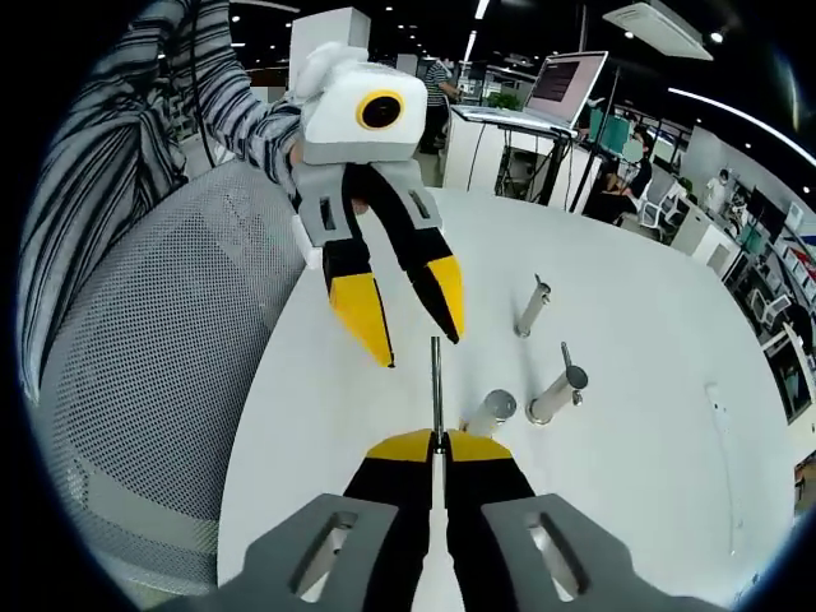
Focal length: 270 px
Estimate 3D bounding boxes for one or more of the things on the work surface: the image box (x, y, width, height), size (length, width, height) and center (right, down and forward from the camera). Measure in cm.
1. silver metal cylinder: [525, 343, 63, 82], [5.3, 3.3, 6.5], [12.2, 7.1, 17.2] cm

